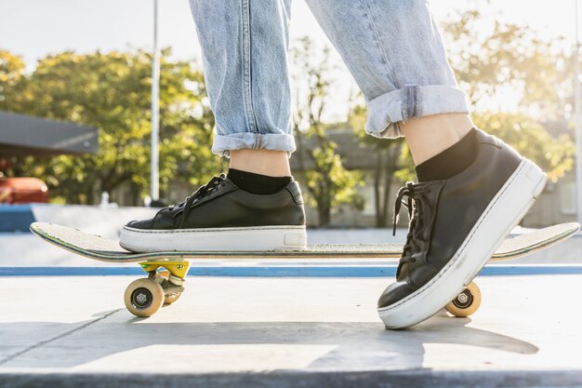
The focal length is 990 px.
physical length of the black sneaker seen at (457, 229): 0.3 metres
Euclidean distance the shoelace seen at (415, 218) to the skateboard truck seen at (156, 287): 0.4 metres
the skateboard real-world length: 0.8 metres
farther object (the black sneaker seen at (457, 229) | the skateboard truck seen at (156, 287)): the skateboard truck
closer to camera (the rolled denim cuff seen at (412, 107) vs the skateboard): the rolled denim cuff
